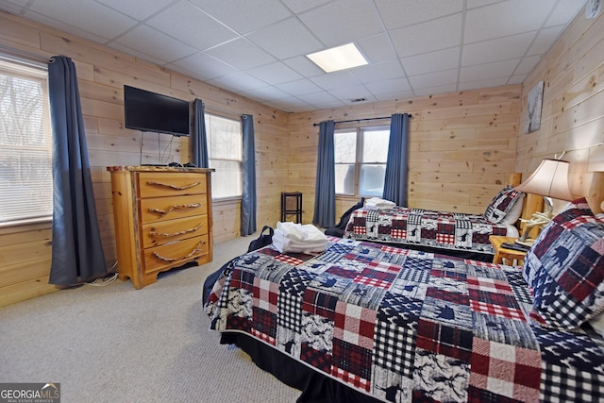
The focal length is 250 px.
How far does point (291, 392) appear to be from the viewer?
4.40 feet

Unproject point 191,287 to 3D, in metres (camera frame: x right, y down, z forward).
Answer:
(-1.10, 0.85, 2.48)

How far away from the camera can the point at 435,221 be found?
9.53 feet

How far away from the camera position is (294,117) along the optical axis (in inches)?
204

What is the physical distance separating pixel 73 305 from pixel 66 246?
527mm

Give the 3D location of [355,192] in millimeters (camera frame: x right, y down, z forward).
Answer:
(1029, -182, 4812)

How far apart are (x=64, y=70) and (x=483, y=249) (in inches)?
172

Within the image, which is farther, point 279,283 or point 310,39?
point 310,39

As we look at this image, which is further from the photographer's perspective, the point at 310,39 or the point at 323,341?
the point at 310,39

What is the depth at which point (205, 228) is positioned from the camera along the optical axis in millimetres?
2986

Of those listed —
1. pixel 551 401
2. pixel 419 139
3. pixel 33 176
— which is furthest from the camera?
pixel 419 139

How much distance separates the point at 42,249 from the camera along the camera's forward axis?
227 centimetres

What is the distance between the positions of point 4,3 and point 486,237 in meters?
4.67

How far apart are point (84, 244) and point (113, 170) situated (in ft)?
2.45

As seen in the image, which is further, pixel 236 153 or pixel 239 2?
pixel 236 153

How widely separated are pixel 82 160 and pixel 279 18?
2.20m

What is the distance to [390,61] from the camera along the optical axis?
2816 mm

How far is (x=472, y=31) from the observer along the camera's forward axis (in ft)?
7.18

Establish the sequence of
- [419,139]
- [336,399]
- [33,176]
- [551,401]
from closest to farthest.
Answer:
[551,401] < [336,399] < [33,176] < [419,139]

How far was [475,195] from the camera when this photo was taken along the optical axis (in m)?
3.82

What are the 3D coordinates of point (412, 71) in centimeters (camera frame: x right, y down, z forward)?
(136, -160, 306)

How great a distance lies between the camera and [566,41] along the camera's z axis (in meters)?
2.16

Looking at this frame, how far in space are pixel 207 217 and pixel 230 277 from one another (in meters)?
1.64
